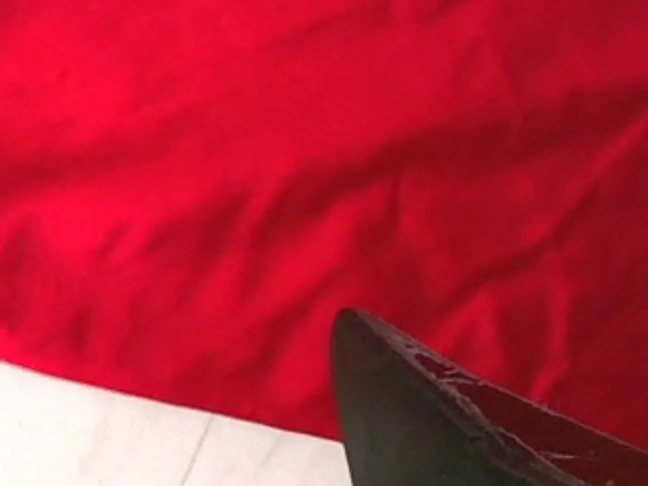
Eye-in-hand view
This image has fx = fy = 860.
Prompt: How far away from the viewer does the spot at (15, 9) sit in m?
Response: Depth: 0.165 m.

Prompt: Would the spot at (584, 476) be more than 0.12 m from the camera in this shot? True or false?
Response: False

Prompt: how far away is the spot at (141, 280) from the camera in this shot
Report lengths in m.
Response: It's about 0.222 m away.

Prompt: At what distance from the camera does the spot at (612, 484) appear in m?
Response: Close to 0.081 m.

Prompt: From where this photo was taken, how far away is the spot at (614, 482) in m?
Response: Maybe 0.082 m.

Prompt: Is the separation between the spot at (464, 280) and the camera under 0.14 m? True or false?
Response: False

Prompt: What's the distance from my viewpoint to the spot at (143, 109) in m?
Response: It's 0.195 m away.

